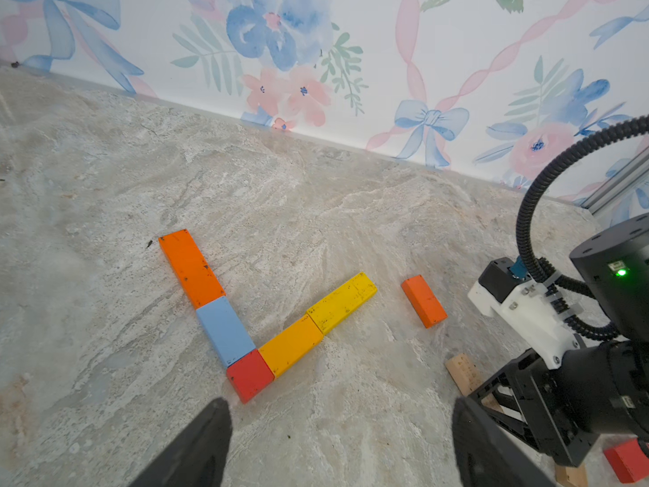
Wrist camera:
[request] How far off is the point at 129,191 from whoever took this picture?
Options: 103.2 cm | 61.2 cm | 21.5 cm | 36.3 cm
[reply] 36.3 cm
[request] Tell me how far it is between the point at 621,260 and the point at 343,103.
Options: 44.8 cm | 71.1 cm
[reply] 44.8 cm
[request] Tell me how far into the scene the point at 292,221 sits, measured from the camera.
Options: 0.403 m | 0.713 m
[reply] 0.403 m
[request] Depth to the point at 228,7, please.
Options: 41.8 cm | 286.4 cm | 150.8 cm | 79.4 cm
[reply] 41.8 cm
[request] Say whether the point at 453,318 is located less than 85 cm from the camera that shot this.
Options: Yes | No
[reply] Yes
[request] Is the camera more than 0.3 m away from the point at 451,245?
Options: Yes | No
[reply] Yes
